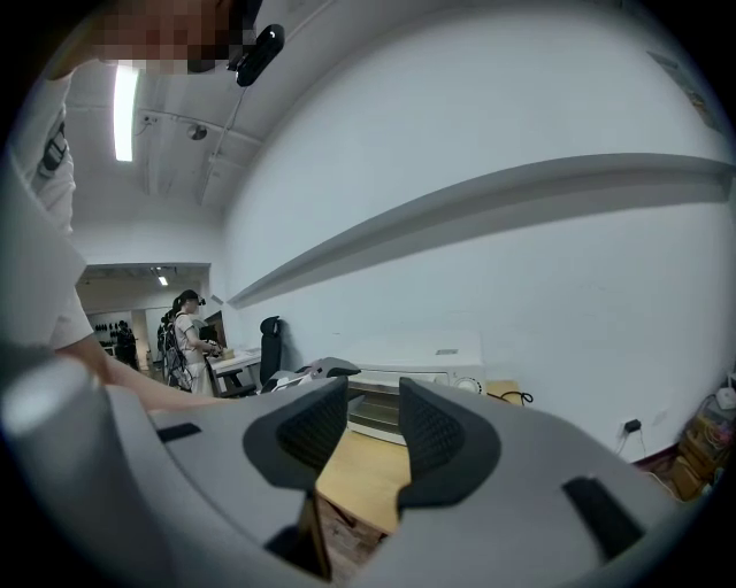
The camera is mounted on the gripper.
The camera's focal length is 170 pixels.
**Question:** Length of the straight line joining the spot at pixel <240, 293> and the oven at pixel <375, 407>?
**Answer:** 82.7 inches

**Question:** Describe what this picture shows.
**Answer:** A wide-angle view past a gripper's dark jaws shows a white toaster oven on a wooden surface by a pale wall, with someone close by on the left and others farther back in the room.

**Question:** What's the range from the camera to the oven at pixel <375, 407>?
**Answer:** 17.1 inches

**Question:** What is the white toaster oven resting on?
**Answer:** A light wooden surface

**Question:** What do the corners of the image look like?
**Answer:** Dark, with a rounded edge

